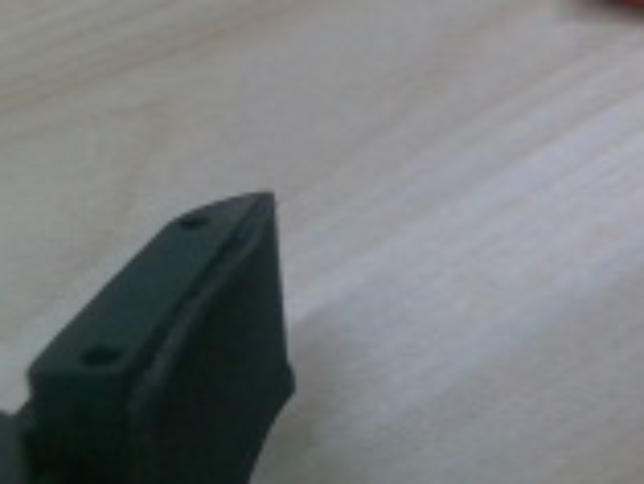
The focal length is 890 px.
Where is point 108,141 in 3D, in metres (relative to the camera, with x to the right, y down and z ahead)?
(-0.030, -0.015, 0.137)

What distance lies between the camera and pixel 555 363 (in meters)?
0.119

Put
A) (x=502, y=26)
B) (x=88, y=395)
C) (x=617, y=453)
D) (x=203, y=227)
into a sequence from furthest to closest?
(x=502, y=26) → (x=617, y=453) → (x=203, y=227) → (x=88, y=395)

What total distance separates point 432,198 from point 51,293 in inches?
2.11

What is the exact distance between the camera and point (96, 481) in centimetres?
7.1

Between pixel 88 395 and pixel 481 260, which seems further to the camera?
pixel 481 260

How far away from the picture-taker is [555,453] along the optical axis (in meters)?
0.115

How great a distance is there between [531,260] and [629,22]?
44mm

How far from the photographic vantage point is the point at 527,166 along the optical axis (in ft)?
0.422

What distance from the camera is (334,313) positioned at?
0.125 metres

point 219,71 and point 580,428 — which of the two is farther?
point 219,71

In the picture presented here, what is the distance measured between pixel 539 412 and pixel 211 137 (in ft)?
0.203

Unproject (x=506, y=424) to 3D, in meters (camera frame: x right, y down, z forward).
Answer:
(0.025, 0.024, 0.117)

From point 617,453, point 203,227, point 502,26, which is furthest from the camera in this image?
point 502,26

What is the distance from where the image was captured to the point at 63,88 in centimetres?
14.1

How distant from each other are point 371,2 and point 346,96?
0.017 meters

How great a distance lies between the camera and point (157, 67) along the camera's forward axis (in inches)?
5.53

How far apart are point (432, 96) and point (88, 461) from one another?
0.081 metres

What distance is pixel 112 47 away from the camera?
0.143m

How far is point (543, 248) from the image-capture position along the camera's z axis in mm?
124

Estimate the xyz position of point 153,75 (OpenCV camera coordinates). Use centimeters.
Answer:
(-2.5, -2.5, 14.0)

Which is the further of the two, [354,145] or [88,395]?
[354,145]

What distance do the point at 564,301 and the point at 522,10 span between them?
0.158 feet
